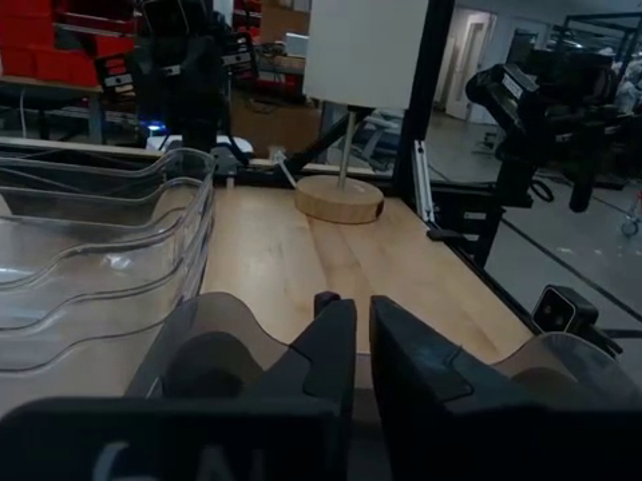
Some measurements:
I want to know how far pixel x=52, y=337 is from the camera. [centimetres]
34.7 cm

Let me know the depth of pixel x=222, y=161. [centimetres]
75.2 cm

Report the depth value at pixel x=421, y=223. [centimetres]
71.4 cm

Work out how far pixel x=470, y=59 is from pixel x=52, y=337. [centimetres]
529.4 cm

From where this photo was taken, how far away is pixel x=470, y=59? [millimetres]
4820 mm

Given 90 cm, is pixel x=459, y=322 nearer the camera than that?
yes

